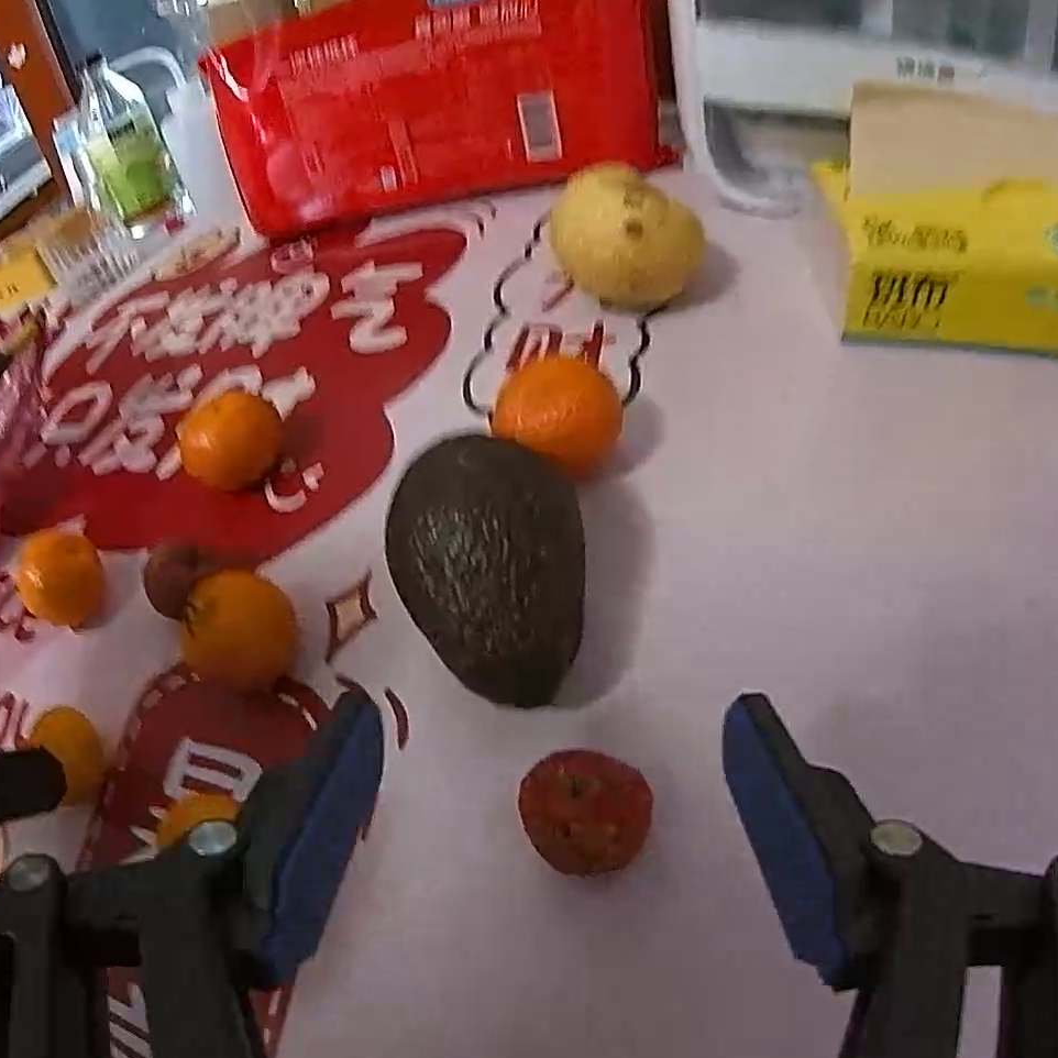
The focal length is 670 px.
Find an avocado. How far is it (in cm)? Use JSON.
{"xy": [485, 538], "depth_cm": 16.8}
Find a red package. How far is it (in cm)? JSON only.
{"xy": [509, 72], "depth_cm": 33.1}
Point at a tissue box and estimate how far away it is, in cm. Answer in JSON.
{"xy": [999, 265], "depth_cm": 21.5}
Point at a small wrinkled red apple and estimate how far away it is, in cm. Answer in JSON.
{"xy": [583, 801], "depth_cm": 14.4}
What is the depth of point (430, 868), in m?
0.16
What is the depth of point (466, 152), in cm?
36.9
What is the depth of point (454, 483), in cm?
17.8
